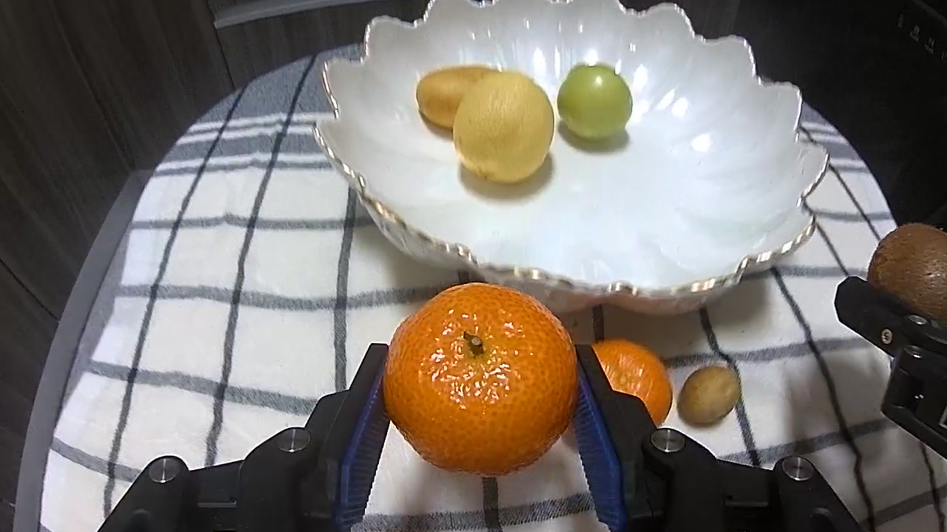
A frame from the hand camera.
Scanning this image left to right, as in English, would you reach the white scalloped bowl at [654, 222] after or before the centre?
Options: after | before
after

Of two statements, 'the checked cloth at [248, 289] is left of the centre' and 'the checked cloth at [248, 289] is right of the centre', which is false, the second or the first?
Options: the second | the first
the second

